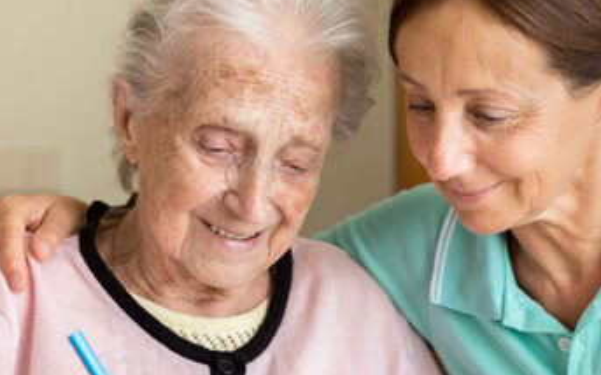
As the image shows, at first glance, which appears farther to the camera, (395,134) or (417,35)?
(395,134)

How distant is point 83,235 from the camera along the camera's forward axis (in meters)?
1.48

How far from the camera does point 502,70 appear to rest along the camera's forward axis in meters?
1.32

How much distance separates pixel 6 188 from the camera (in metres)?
3.20

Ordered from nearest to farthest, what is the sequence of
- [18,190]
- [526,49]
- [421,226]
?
[526,49] → [421,226] → [18,190]

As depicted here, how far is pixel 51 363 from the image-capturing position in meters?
1.36

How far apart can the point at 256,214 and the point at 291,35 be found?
18 cm

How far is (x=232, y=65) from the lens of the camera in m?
1.39

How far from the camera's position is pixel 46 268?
141 cm

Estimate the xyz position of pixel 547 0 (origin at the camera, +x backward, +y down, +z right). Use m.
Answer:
(-1.31, -0.17, 0.22)

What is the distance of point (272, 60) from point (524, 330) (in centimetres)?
37

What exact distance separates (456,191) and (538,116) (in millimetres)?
110

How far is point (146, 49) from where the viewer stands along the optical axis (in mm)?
1452

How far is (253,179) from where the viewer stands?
55.1 inches

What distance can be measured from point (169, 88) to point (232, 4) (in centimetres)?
10

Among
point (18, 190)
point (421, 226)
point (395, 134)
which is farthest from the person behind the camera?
point (18, 190)

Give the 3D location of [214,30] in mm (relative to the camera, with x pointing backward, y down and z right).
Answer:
(-1405, -152, -83)

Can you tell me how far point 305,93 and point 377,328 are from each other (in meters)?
0.28

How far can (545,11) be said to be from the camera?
131 centimetres

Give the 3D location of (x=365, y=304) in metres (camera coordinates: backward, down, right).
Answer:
(-1.55, 0.13, 0.07)

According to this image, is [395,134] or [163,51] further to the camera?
[395,134]

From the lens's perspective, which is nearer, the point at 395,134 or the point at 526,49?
the point at 526,49

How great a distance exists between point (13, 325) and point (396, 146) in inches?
45.3
